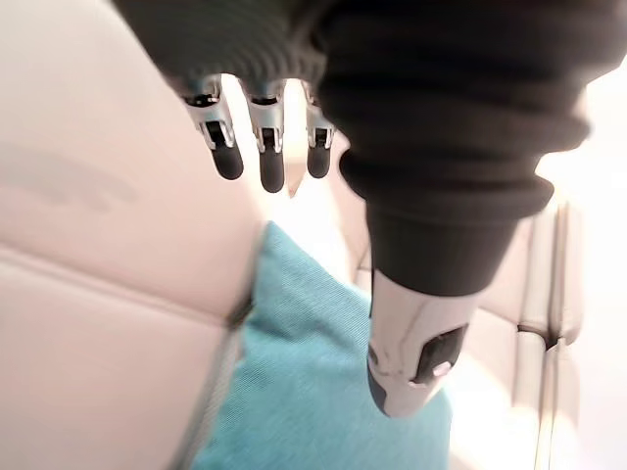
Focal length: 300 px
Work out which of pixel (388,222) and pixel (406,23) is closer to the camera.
Pixel (406,23)
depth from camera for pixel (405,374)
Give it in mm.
77 millimeters
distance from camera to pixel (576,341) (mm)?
566 millimeters
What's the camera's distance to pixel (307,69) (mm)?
65 millimeters
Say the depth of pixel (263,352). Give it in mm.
267 millimeters
